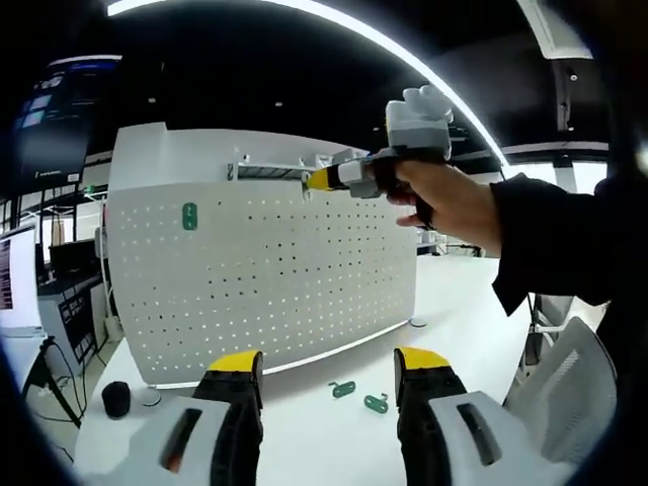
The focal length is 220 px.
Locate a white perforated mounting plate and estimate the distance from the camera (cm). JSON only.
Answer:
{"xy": [274, 273], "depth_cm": 37.4}

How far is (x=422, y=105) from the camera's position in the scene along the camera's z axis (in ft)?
0.510

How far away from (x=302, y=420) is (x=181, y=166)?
9.714 feet

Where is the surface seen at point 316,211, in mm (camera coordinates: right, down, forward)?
(-19, -76, 408)

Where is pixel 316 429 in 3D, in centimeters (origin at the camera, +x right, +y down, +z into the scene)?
(-1.4, 25.9, 23.0)

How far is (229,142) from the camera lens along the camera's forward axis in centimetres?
247.8

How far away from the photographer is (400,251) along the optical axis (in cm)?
54.2

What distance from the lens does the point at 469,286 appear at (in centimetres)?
84.9

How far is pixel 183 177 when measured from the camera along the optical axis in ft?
7.189

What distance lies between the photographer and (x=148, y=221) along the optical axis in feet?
0.834

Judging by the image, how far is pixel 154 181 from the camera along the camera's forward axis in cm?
194.7

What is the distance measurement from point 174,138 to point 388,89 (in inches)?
112.61

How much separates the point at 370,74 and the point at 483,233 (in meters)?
2.635

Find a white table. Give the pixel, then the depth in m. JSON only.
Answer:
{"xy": [304, 425], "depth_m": 0.238}

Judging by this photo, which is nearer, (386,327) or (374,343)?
(374,343)

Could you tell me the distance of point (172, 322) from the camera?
11.06 inches

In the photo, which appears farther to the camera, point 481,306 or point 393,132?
point 481,306

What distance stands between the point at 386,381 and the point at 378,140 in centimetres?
384.0

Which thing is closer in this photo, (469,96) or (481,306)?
(481,306)
